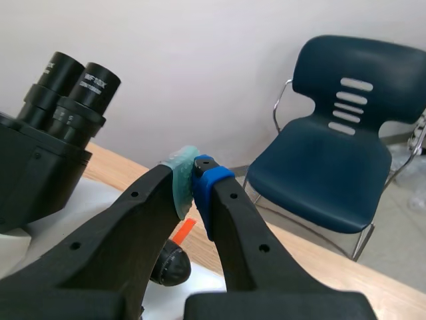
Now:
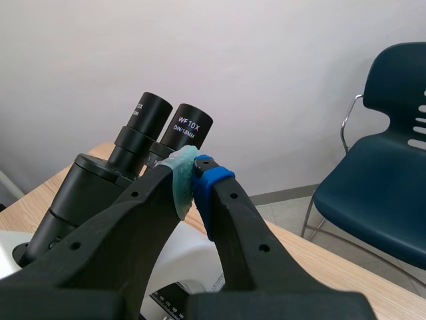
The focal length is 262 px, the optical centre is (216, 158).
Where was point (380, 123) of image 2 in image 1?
[307, 107]
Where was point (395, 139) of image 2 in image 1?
[319, 122]
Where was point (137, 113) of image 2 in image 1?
[48, 71]
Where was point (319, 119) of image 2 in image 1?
[255, 101]
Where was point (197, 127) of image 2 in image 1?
[103, 84]
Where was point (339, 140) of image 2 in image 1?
[272, 121]
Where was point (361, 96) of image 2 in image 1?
[290, 81]
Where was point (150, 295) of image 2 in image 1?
hidden
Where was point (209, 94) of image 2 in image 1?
[147, 72]
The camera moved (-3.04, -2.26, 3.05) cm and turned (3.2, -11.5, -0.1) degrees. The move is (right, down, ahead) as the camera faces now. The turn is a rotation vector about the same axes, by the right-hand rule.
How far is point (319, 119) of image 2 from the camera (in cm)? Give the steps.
In image 1: (255, 101)
Lens distortion: small
Without the rotation = (255, 101) rotated by (-3.2, 11.5, 0.1) degrees = (311, 114)
Shift in x = 311 − 319 = -8 px, too small to triangulate
Depth ≈ 112.2 cm
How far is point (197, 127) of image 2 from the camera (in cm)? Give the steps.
In image 1: (103, 84)
Lens distortion: small
Without the rotation = (103, 84) rotated by (-3.2, 11.5, 0.1) degrees = (162, 103)
Shift in x = 162 − 197 = -35 px
Pixels from centre = 162 − 216 = -54 px
Depth = (focal length × move right − pixels from centre × move ahead) / shift = (262 × (-3.04) − (-54) × 3.05) / (-35) = (-796.48 − (-164.7)) / (-35) = -631.78 / (-35) = 18.1 cm
